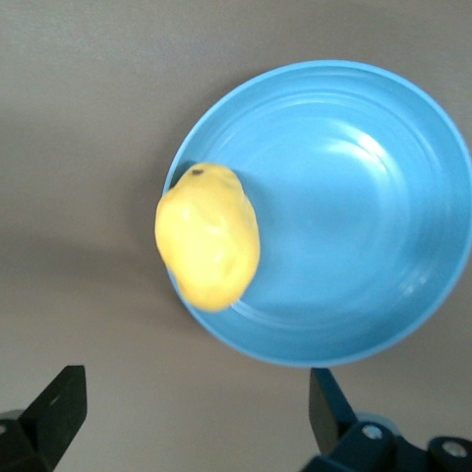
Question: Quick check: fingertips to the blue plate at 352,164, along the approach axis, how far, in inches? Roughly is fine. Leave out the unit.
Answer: 4

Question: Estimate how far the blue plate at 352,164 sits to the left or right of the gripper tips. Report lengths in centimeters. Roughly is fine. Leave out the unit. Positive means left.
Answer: -10

